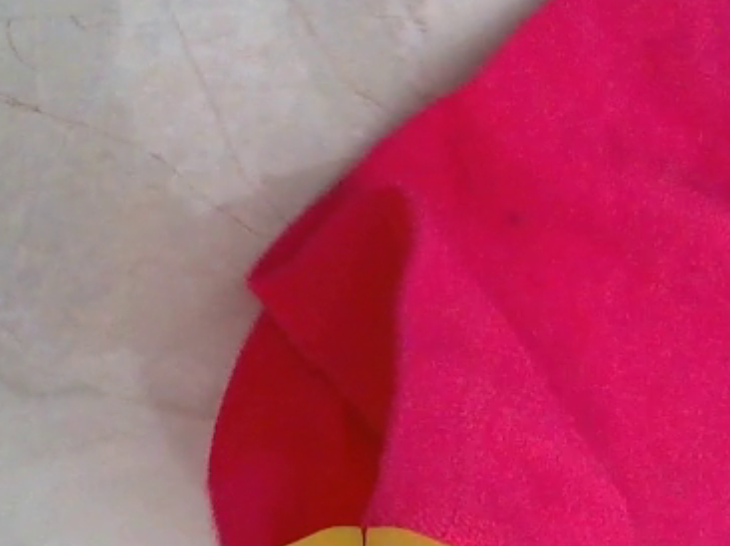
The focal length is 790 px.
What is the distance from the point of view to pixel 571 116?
0.563 ft

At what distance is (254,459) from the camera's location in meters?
0.157

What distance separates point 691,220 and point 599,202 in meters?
0.028

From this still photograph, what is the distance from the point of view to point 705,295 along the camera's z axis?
200 millimetres

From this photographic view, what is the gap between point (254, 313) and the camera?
6.23 inches

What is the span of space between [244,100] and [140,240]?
0.032 metres

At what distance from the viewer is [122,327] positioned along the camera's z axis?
14.8 centimetres

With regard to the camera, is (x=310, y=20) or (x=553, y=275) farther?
(x=553, y=275)

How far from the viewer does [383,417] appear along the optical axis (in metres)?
0.150

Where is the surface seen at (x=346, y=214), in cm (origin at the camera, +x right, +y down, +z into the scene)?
(-0.4, -1.2, 15.7)

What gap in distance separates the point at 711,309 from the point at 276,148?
0.123 meters

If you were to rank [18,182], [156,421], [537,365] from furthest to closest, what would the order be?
[537,365] > [156,421] > [18,182]

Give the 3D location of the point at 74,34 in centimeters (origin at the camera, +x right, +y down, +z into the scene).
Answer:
(-4.9, -4.0, 13.2)

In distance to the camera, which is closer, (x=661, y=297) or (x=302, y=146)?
(x=302, y=146)

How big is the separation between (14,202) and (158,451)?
0.056 m

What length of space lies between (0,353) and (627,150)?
0.139m

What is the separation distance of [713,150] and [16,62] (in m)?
0.155

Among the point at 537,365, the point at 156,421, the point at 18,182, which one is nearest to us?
the point at 18,182

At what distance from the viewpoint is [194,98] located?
5.62 inches

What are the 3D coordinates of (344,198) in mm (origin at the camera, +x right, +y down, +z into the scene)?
(-4, -15, 158)

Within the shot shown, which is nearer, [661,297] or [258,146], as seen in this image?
[258,146]

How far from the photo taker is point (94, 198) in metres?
0.140

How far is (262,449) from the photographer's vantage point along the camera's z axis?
157mm
